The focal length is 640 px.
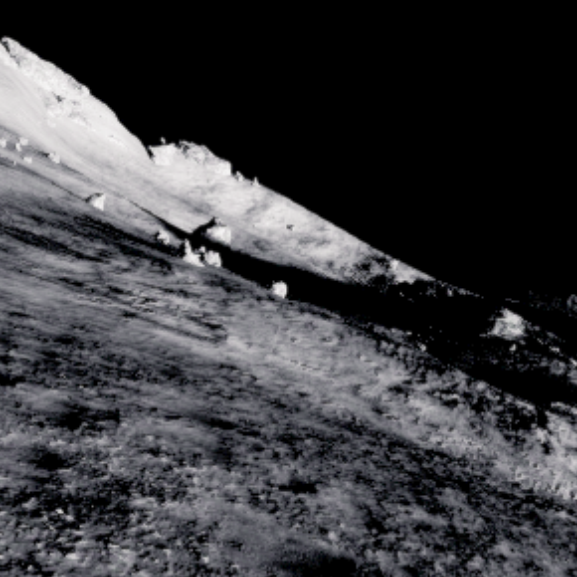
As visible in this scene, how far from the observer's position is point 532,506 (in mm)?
16430

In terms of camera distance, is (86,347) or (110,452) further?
(86,347)

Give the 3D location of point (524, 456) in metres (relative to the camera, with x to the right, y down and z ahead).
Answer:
(8.61, 6.16, 24.12)

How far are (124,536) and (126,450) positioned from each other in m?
1.99

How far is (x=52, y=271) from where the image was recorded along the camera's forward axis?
18628 mm

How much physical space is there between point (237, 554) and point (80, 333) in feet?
24.7

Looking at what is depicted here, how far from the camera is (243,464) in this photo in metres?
8.27

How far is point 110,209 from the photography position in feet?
215

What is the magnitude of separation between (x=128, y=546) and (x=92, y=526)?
308 mm

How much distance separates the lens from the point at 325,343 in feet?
90.9

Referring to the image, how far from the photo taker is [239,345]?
21.5 metres

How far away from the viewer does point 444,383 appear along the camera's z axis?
29715 mm

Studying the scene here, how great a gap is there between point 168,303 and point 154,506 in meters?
16.9

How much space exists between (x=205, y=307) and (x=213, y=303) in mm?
1545

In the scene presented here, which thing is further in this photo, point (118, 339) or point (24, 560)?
point (118, 339)

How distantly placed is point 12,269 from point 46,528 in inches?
496

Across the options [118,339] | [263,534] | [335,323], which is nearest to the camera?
[263,534]

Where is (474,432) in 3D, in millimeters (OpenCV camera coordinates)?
(6932, 5400, 24541)

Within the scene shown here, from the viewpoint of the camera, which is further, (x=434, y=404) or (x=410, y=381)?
(x=410, y=381)

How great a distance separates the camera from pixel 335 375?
23.7 metres

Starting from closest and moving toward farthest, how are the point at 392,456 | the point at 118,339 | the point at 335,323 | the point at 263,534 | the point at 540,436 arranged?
the point at 263,534 → the point at 118,339 → the point at 392,456 → the point at 540,436 → the point at 335,323

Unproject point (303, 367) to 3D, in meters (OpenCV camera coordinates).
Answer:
(0.47, 2.76, 22.65)

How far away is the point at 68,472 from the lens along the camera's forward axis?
18.0 ft
